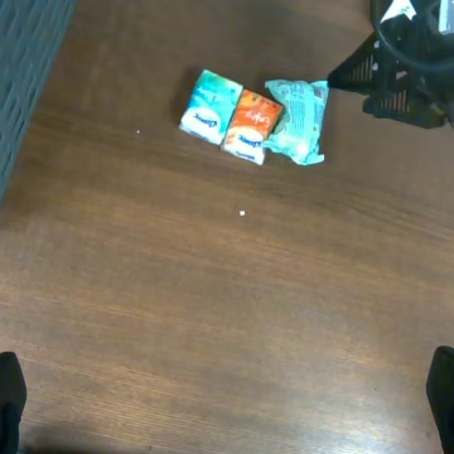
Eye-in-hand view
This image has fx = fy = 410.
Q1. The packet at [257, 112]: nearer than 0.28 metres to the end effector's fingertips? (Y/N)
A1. N

